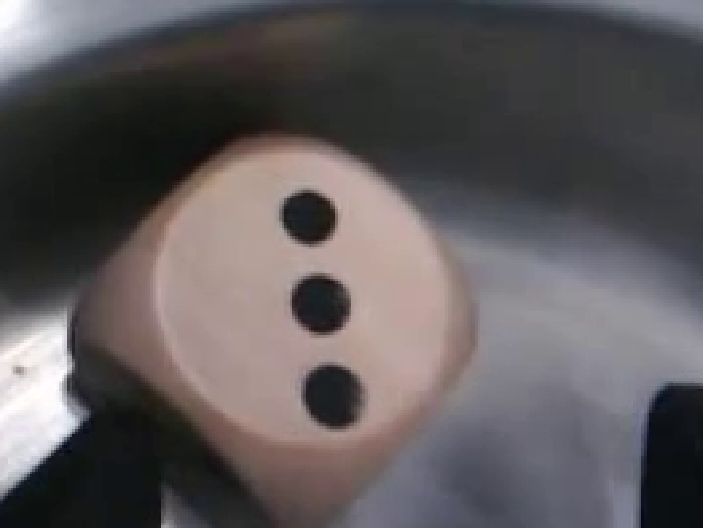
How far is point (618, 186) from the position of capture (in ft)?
0.468

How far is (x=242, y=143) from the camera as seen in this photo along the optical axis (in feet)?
0.403

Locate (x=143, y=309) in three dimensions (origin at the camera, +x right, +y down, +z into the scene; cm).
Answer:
(-1.8, 0.4, 11.4)

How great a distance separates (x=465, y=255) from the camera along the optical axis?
0.151 meters

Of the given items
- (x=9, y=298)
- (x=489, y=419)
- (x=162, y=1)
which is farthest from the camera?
(x=489, y=419)

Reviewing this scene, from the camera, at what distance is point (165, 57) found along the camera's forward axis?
0.108 meters

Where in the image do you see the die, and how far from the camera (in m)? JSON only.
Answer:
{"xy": [272, 325], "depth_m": 0.116}

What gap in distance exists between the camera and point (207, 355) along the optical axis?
0.375ft

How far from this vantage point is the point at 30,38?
0.101 meters

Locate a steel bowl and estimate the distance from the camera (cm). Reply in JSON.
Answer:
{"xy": [570, 25], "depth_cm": 11.8}

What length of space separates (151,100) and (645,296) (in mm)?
67

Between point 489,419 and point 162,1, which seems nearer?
point 162,1

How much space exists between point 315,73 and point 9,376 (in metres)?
0.045

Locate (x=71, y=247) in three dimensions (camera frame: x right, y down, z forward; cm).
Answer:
(-2.7, -0.2, 13.0)

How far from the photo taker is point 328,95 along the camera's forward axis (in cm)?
12.3

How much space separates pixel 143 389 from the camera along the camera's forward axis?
0.382ft

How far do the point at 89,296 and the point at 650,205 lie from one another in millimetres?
62

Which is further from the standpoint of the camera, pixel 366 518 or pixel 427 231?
pixel 366 518

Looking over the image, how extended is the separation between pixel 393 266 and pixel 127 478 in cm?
3.1
